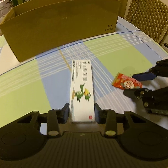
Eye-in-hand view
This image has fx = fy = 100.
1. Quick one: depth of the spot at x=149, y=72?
16.3 centimeters
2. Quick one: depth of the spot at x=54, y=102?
17.9 centimeters
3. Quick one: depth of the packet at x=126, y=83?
18.8 centimeters
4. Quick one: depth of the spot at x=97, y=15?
22.4 centimeters
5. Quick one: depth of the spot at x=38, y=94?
18.8 centimeters
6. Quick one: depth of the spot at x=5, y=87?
19.0 centimeters
